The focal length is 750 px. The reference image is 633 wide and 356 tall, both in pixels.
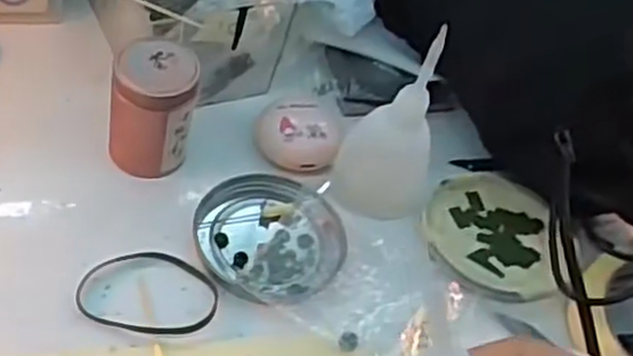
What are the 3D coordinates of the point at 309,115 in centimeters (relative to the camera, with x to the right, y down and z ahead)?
(-0.6, -3.5, 44.3)

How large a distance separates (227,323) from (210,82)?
0.519ft

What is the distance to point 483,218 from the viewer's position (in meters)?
0.457

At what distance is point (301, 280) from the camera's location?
0.394 meters

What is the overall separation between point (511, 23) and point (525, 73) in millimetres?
28

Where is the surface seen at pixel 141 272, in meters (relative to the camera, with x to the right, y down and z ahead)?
(-0.089, 0.048, 0.375)

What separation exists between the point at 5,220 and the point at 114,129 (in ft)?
0.257

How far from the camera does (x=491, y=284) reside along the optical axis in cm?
42.0

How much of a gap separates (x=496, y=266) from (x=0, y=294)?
0.869 ft

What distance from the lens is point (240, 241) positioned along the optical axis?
15.85 inches

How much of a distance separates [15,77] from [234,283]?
19.3cm

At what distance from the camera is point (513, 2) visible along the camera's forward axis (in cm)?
44.4

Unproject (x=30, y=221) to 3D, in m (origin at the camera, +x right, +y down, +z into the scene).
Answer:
(-0.151, 0.022, 0.378)

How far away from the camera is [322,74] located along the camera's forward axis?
49.3cm

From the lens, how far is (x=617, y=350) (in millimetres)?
398

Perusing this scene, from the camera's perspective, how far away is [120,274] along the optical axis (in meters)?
0.371

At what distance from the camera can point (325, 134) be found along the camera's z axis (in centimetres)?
43.8

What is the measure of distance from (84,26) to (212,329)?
0.230m
